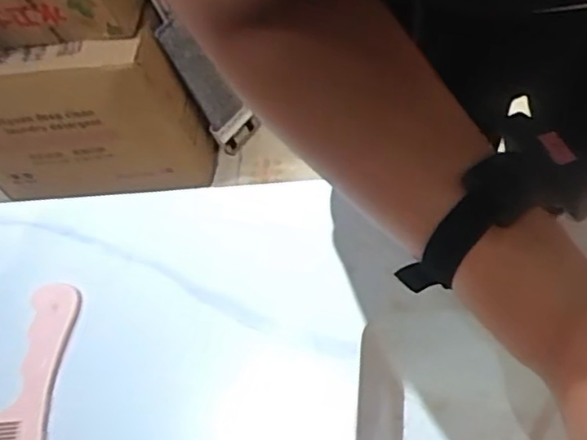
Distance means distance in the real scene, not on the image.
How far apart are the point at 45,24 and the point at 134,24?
6.44 inches

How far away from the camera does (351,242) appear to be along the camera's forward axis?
47.3cm

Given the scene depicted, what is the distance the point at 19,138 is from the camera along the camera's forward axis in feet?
4.888

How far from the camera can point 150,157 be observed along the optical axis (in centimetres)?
149.4

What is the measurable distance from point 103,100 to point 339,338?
107.7cm

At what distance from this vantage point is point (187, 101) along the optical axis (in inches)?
58.18

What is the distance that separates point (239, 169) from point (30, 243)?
41.78 inches

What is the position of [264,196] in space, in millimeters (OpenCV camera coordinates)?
(-19, -18, 544)

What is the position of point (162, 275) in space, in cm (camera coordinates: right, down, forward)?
(-9.6, 4.6, 52.6)

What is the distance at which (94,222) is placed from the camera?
55.2 centimetres

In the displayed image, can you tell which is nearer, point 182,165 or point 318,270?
point 318,270

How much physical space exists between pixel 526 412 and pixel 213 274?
0.277 m

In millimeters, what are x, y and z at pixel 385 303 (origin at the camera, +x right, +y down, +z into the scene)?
(67, 60, 442)

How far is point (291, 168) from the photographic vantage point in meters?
1.549

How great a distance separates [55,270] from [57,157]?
104.5 centimetres

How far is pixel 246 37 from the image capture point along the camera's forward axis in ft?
1.078

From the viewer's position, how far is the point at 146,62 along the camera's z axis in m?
1.360

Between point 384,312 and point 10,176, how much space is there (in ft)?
4.015

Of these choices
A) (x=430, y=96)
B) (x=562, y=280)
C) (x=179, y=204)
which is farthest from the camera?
(x=179, y=204)

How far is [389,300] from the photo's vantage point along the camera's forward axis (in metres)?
0.443

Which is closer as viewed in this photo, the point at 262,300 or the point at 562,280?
the point at 562,280

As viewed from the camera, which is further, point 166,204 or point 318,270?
point 166,204

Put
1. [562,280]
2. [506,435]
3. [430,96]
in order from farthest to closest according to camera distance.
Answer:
[506,435] → [430,96] → [562,280]
